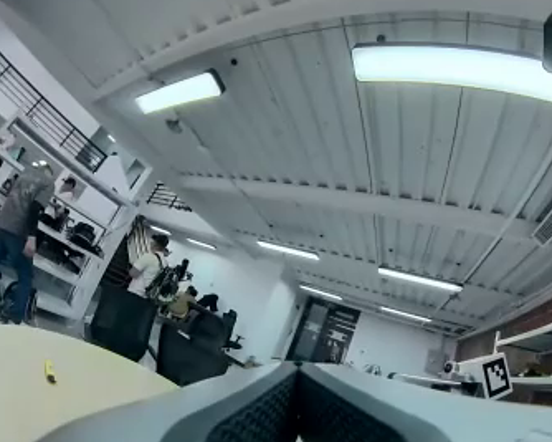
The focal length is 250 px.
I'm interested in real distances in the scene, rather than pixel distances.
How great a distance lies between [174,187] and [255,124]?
2465mm

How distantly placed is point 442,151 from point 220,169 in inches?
107.15

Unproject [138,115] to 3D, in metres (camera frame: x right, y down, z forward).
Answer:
(-1.939, -1.498, 3.194)

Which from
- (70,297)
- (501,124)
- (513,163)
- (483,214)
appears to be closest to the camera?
(501,124)

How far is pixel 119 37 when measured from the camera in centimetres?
199.3

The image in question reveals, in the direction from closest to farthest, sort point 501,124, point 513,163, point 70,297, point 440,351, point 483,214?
point 501,124 < point 513,163 < point 483,214 < point 70,297 < point 440,351

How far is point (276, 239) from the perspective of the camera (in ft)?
17.362

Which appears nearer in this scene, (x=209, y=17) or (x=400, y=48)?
(x=400, y=48)

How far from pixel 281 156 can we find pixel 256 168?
0.550 meters

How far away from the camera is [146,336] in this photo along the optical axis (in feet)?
5.896

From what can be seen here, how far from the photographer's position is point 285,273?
215.20 inches

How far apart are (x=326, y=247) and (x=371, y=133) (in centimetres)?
291.1

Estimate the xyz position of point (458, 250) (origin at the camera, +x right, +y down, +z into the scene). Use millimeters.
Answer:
(2380, 362, 2769)

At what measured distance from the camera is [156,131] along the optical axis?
3430 mm

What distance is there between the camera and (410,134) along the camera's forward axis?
1792 mm

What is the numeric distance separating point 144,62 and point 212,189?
2.127 m

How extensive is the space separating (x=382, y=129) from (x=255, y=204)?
2683mm

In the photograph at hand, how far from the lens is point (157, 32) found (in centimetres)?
184.0

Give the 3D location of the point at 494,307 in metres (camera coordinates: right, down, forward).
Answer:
(4.106, 1.572, 3.543)

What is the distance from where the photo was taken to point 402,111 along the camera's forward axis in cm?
165.9

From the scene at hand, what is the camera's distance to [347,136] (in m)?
2.124

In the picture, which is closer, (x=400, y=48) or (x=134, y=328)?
(x=400, y=48)

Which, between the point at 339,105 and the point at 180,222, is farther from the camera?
the point at 180,222
